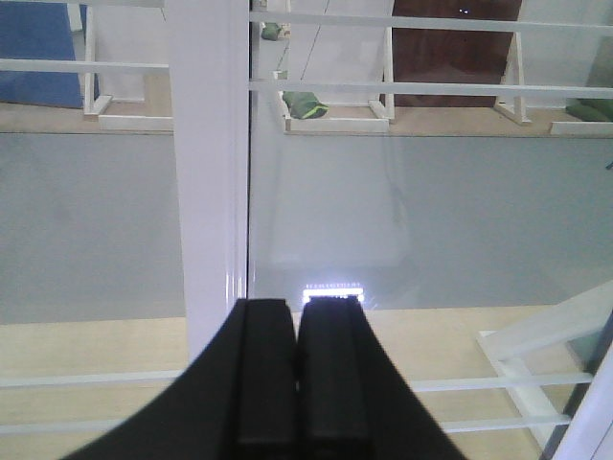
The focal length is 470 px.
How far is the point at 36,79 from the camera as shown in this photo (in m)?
0.476

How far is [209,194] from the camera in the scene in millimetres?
529

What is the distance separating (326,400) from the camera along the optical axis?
0.260 feet

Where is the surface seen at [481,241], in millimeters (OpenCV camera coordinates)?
(251, 42, 636)

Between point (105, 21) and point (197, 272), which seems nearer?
point (105, 21)

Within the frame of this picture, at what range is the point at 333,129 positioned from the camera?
0.529 metres

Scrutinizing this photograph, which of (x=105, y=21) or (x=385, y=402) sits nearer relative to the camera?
(x=385, y=402)

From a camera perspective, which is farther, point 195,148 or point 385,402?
point 195,148

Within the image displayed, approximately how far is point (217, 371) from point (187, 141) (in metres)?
0.433

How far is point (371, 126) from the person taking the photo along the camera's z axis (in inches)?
20.88

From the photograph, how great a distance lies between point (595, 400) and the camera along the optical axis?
2.755 ft

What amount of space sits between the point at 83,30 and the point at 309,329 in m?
0.462

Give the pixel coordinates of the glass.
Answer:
(412, 212)

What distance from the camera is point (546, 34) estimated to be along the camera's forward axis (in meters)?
0.497

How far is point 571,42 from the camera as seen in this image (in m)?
0.504

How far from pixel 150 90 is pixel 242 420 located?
46.2 centimetres

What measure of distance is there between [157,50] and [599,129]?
50.7cm

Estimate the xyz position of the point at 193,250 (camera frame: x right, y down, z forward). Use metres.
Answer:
(-0.119, 0.047, 0.565)
